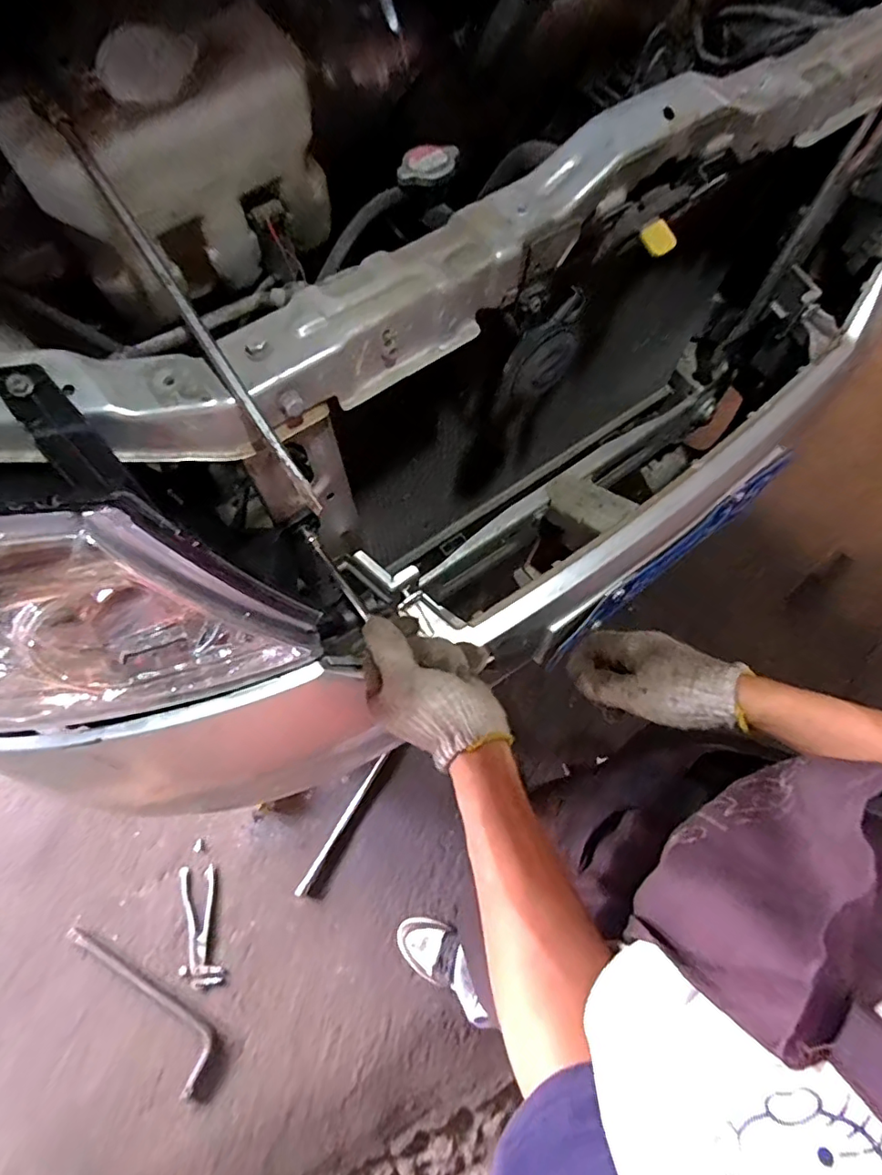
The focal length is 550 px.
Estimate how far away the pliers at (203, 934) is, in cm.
131.5
